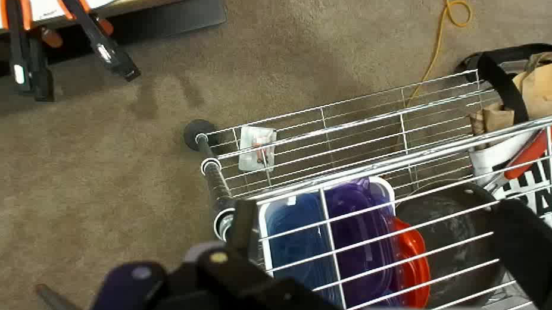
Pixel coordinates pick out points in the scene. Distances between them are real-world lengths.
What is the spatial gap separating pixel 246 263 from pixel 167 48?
1.253m

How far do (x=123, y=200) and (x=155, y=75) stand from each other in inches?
14.82

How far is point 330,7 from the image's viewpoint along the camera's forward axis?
1.362 m

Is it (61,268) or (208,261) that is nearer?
(208,261)

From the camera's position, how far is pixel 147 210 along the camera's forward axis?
1.326 meters

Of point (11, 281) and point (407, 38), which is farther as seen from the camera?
point (407, 38)

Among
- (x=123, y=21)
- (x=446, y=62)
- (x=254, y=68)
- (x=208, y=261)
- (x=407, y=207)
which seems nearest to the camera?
(x=208, y=261)

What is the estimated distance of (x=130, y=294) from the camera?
0.100 meters

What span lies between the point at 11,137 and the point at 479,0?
1.494 metres

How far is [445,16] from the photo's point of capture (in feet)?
4.726

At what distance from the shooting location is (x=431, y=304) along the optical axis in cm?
72.4

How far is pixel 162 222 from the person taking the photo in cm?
133.9

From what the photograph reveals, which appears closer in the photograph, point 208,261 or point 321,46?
point 208,261

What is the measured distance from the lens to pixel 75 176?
1.276 meters

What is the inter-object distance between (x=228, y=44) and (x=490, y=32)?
0.891 m

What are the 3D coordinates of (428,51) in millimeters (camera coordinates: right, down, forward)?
(506, -343, 1445)

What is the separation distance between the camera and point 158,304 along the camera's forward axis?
0.336 feet

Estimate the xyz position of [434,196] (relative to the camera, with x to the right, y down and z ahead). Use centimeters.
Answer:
(27.6, 7.2, 74.2)

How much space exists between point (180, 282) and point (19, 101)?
4.288 ft

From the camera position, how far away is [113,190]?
4.266 feet

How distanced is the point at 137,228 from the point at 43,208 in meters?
0.259

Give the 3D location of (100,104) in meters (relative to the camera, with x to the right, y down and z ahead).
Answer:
(-0.491, -0.141, 1.266)

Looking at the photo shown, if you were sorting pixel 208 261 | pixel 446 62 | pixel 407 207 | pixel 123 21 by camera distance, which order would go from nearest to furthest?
pixel 208 261 → pixel 407 207 → pixel 123 21 → pixel 446 62
